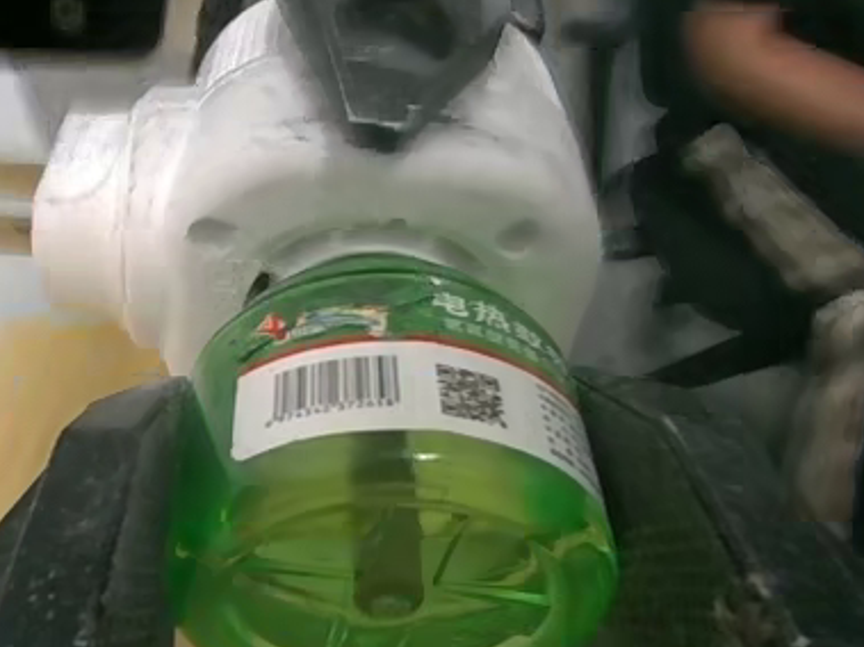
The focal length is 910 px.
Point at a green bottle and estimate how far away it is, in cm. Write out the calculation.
Pixel: (393, 538)
Opposite edges: (178, 479), (596, 479)
Span in the image = 596 - 178 = 418 px
Actual span: about 3.8 cm
Distance = focal length * actual span / span in the image = 910 * 3.8 / 418 = 8.3 cm
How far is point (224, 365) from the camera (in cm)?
8.9
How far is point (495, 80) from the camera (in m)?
0.11
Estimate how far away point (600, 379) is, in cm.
8.8
